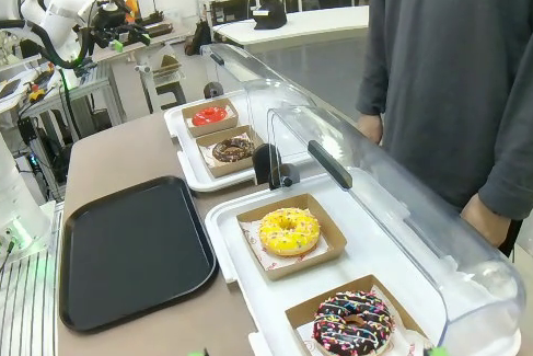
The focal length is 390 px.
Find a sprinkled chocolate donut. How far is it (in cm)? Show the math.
Pixel: (352, 326)
Opposite edges: (314, 326), (392, 326)
Apparent size = 392 - 314 = 78 px
Actual size ≈ 9.1 cm
Distance = focal length × actual size / apparent size = 390 × 9.1 / 78 = 45.5 cm
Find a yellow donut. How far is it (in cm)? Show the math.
Pixel: (290, 232)
Opposite edges: (259, 232), (319, 232)
Apparent size = 319 - 259 = 60 px
Actual size ≈ 8.9 cm
Distance = focal length × actual size / apparent size = 390 × 8.9 / 60 = 57.9 cm
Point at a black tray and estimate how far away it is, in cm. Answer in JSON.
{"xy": [139, 254], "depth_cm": 62.5}
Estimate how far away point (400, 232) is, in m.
0.35
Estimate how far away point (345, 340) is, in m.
0.44
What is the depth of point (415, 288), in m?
0.53
